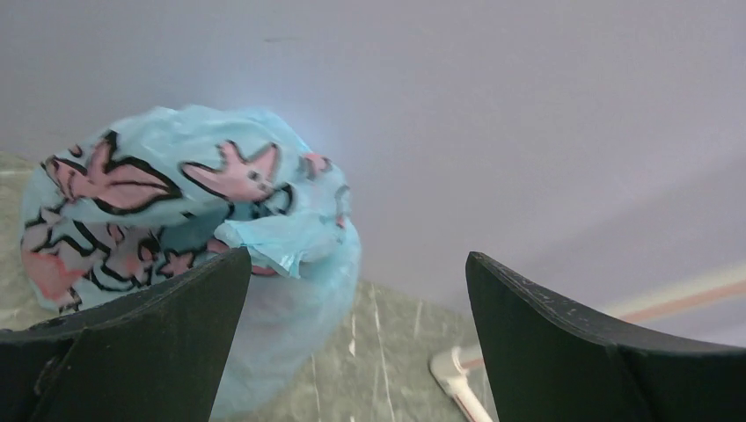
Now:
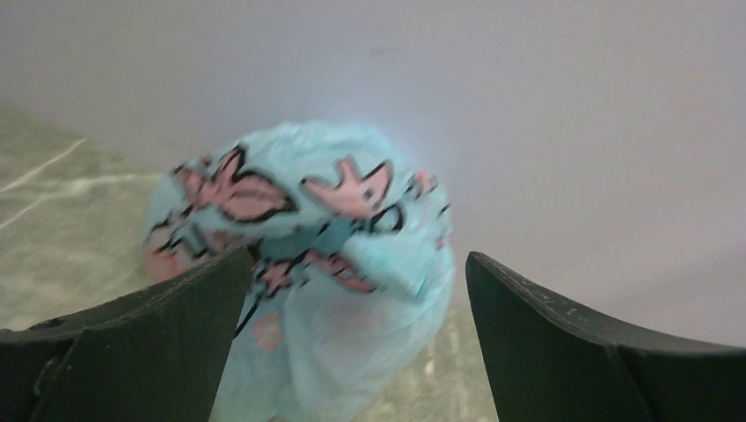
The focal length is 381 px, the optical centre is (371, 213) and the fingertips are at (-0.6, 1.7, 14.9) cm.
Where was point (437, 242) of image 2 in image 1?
[336, 220]
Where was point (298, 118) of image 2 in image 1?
[185, 102]
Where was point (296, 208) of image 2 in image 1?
[180, 195]
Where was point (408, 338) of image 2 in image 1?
[319, 317]
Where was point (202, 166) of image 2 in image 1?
[72, 157]
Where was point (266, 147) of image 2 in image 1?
[139, 134]
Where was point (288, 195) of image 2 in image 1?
[169, 182]
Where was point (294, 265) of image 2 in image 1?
[197, 255]
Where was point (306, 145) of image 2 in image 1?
[184, 130]
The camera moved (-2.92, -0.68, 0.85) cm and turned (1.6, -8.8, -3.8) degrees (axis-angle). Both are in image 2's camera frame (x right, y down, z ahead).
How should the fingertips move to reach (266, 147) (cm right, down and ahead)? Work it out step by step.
In image 1: (139, 134)
Lens distortion: small
With the camera's turn undone = (139, 134) rotated by (-1.6, 8.8, 3.8) degrees = (219, 138)
Shift in x = 219 − 266 = -47 px
Pixels from centre = 219 − 371 = -152 px
Depth = (focal length × move right − pixels from centre × move ahead) ÷ shift = (381 × (-2.92) − (-152) × 0.85) ÷ (-47) = (-1112.52 − (-129.2)) ÷ (-47) = -983.32 ÷ (-47) = 20.9 cm
Right of the camera = (x − centre x) × depth ÷ focal length = (266 − 371) × 20.9 ÷ 381 = -5.8 cm
Down from the camera = (y − centre y) × depth ÷ focal length = (147 − 213) × 20.9 ÷ 381 = -3.6 cm
Offset = (right, down, depth) − fingertips = (-5.8, -3.6, 20.9) − (-0.6, 1.7, 14.9) = (-5.2, -5.3, 6.0) cm
Between the fingers? no
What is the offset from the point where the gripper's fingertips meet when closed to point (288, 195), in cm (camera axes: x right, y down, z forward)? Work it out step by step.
In image 1: (169, 182)
Lens distortion: small
With the camera's turn undone = (169, 182) rotated by (-1.6, 8.8, 3.8) degrees = (241, 184)
Shift in x = 241 − 288 = -47 px
Pixels from centre = 241 − 371 = -130 px
Depth = (focal length × move right − pixels from centre × move ahead) ÷ shift = (381 × (-2.92) − (-130) × 0.85) ÷ (-47) = (-1112.52 − (-110.5)) ÷ (-47) = -1002.02 ÷ (-47) = 21.3 cm
Right of the camera = (x − centre x) × depth ÷ focal length = (288 − 371) × 21.3 ÷ 381 = -4.6 cm
Down from the camera = (y − centre y) × depth ÷ focal length = (195 − 213) × 21.3 ÷ 381 = -1.0 cm
Offset = (right, down, depth) − fingertips = (-4.6, -1.0, 21.3) − (-0.6, 1.7, 14.9) = (-4.0, -2.7, 6.4) cm
Between the fingers? no
